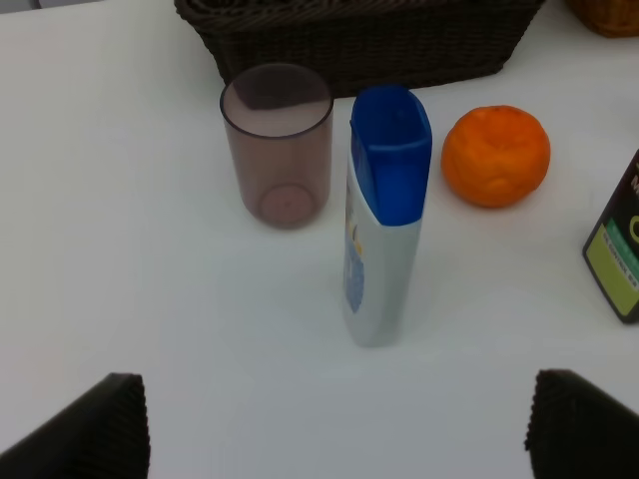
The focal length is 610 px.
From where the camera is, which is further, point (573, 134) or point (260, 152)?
point (573, 134)

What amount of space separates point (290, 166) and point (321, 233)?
0.075 meters

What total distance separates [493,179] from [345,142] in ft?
0.431

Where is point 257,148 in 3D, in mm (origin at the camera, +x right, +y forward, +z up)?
(-37, 361, 53)

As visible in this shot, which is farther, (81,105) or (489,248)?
(81,105)

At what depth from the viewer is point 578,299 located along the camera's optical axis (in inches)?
15.88

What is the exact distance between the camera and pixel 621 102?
51.4 cm

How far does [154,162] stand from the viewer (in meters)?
0.475

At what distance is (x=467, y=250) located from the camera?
1.400ft

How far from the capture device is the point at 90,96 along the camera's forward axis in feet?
1.703

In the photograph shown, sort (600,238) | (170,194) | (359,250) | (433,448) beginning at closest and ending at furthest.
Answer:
1. (359,250)
2. (433,448)
3. (600,238)
4. (170,194)

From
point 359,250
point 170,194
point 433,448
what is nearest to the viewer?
point 359,250

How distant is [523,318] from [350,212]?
16.2 cm

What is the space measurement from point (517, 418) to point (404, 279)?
11.7 centimetres

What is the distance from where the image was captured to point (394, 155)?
253 millimetres

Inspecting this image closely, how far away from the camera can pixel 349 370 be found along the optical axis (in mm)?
375

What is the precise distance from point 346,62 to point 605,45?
25.3cm

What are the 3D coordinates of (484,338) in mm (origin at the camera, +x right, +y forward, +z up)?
(105, 387, -65)

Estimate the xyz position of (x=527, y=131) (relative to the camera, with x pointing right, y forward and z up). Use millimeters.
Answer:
(144, 422, 73)

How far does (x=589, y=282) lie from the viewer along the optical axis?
41.1 cm

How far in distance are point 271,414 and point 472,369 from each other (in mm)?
126

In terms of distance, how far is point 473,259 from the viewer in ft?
1.386

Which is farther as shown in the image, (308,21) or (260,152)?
(308,21)
